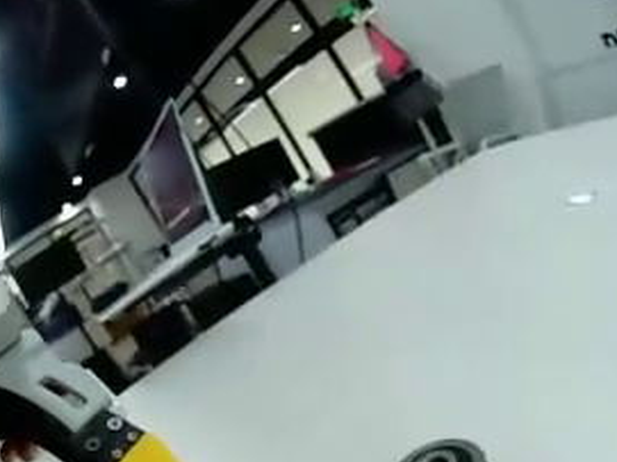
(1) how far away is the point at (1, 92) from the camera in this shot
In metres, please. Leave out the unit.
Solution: 2.75
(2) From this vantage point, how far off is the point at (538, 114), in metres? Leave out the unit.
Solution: 2.05
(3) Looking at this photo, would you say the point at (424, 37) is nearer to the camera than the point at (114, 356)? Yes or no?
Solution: yes
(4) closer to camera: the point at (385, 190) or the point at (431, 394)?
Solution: point at (431, 394)
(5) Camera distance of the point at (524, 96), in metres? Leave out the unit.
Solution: 2.07
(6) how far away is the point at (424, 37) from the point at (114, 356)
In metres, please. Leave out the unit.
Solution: 3.19
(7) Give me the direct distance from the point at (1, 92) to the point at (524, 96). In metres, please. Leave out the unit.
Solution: 3.13
